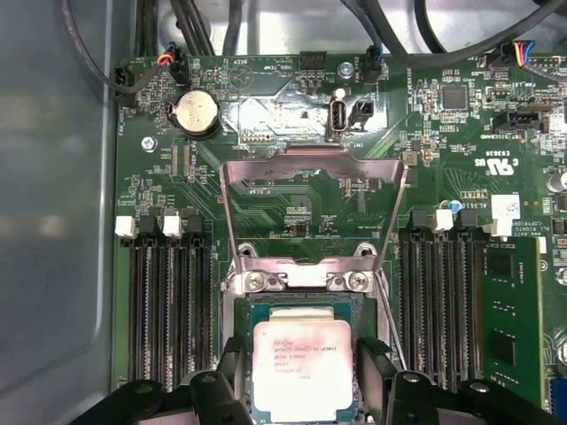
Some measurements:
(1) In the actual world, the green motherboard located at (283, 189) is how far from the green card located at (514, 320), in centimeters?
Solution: Close to 10.9 cm.
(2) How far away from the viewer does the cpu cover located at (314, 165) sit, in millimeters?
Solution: Estimated at 167 mm.
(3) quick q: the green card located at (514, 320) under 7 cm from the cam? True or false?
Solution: False
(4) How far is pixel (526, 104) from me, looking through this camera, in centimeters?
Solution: Its depth is about 16.7 cm.
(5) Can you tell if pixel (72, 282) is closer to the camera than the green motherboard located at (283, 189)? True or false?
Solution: True
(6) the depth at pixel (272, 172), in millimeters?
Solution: Estimated at 166 mm.
